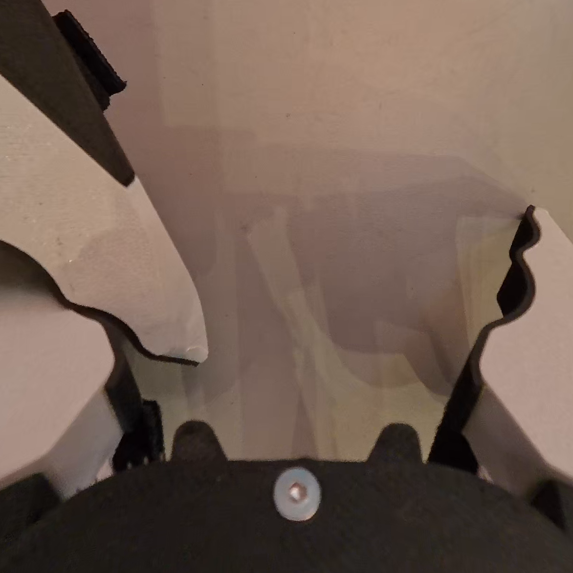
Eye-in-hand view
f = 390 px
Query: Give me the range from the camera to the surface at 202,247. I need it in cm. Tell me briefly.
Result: I'd say 13.8cm.
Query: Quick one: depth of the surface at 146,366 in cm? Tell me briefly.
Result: Its depth is about 13.9cm.
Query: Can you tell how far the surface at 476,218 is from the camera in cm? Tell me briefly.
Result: Approximately 13.6cm.
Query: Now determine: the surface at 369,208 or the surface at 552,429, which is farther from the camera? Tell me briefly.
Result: Probably the surface at 369,208.
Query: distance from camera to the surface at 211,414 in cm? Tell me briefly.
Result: That's 13.8cm.
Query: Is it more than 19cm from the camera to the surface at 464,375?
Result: No.
